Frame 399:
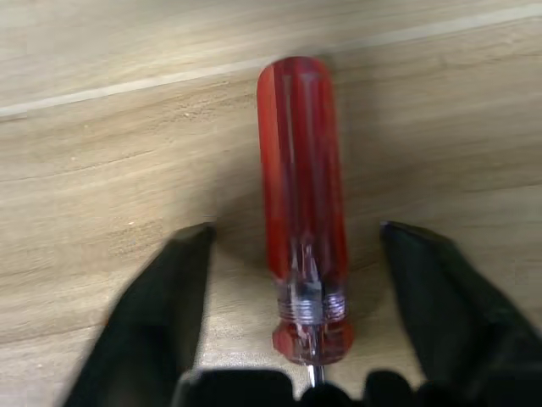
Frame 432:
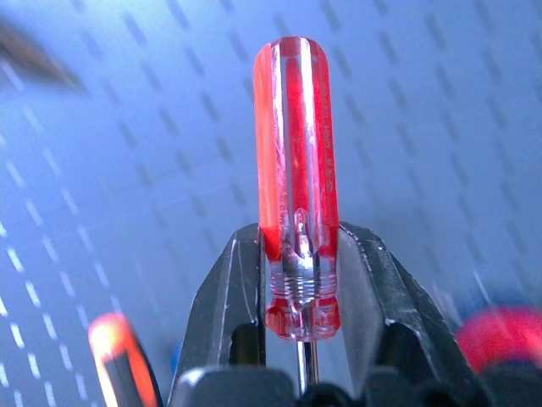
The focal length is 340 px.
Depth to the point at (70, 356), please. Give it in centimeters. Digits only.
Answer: 22.8
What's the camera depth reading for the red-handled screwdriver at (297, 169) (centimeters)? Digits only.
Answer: 9.6
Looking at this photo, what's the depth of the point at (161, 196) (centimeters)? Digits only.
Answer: 20.0
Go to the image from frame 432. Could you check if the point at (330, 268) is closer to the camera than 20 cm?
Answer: yep
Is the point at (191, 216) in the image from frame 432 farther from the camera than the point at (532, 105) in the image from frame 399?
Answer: yep
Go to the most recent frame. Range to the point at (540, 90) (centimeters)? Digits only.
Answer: 17.2
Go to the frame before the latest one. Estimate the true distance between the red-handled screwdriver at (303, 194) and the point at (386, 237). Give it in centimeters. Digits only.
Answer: 2.9
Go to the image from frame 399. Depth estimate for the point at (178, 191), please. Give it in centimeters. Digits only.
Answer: 11.4
